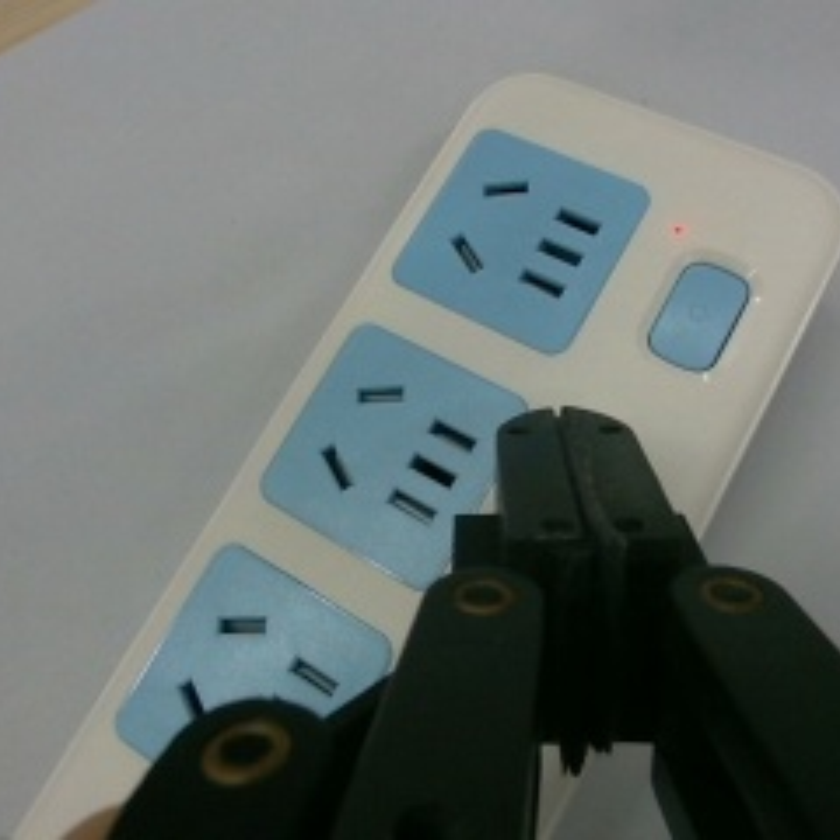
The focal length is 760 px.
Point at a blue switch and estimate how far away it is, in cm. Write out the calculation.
Location: (698, 316)
Endpoints: (673, 365), (722, 268)
Apparent span = √((722 - 673)² + (365 - 268)²) = 109 px
Real span ≈ 1.8 cm
Distance = focal length · real span / apparent span = 760 · 1.8 / 109 = 12.6 cm
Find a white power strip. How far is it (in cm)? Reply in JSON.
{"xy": [334, 509], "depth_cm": 12.0}
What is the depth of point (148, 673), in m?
0.118
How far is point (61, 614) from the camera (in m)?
0.154
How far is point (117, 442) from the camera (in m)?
0.164
